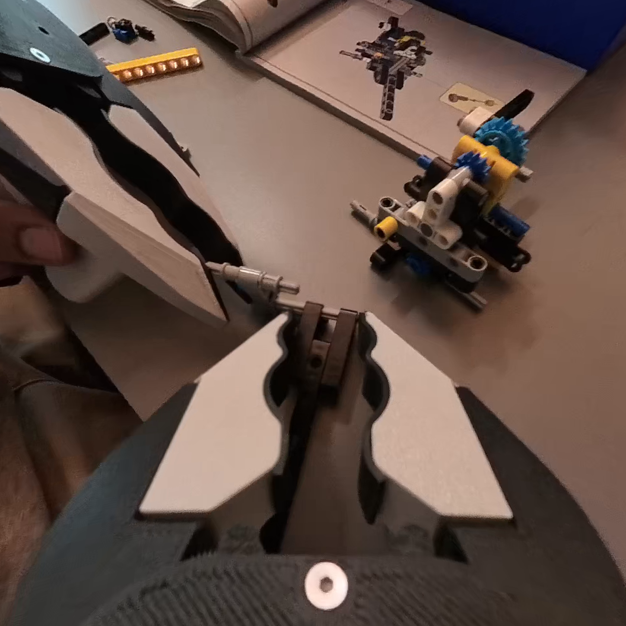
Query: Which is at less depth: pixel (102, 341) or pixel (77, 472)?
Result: pixel (77, 472)
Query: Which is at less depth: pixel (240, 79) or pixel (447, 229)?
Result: pixel (447, 229)
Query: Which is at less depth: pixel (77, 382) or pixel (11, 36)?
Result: pixel (11, 36)
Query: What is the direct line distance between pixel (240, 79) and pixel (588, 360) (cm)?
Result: 27 centimeters
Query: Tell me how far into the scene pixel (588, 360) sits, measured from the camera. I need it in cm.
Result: 15 centimeters
